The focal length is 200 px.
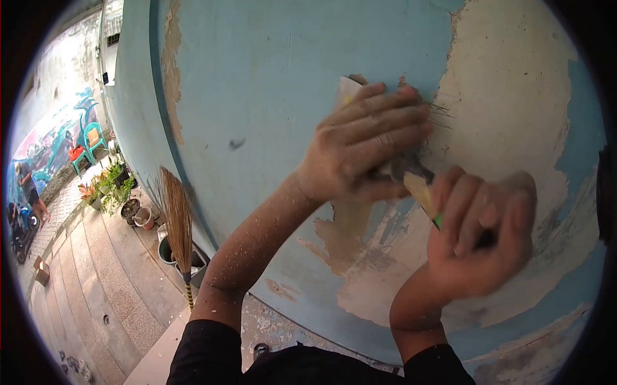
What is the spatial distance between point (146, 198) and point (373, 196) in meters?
2.908

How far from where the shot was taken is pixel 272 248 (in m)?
0.257

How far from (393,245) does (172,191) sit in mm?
854

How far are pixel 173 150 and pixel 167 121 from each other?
0.107 meters

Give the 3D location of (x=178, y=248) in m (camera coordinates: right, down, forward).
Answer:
(-0.669, 0.272, 0.820)

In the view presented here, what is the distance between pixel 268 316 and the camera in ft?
4.258

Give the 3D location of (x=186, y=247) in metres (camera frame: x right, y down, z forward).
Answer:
(-0.618, 0.261, 0.825)

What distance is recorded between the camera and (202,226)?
33.38 inches

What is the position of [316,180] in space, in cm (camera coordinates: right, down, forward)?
(0.7, -1.5, 20.5)

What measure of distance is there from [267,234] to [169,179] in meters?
0.720

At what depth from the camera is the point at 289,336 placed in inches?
47.24

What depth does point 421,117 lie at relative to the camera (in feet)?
0.467

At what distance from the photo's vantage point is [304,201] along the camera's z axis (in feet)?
0.747

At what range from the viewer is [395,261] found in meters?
0.325

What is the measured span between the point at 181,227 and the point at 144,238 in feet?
4.646

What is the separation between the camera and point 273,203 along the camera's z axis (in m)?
0.244

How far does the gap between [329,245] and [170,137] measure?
0.591m

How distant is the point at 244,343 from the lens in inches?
44.24
